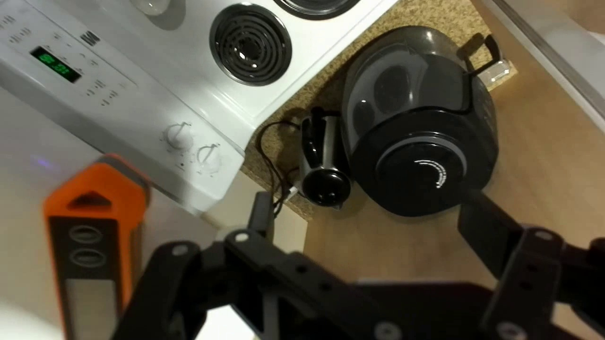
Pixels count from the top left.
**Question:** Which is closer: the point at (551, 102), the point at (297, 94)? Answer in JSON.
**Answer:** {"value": "point at (551, 102)"}

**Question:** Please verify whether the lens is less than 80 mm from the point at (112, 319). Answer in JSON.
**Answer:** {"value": false}

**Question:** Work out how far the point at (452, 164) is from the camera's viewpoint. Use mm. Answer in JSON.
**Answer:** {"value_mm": 542}

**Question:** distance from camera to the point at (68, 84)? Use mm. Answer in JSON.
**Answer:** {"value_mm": 620}

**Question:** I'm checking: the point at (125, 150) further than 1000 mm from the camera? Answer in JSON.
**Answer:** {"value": false}

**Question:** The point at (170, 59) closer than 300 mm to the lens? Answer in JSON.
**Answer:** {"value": false}

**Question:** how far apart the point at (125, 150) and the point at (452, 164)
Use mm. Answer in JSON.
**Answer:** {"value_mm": 567}

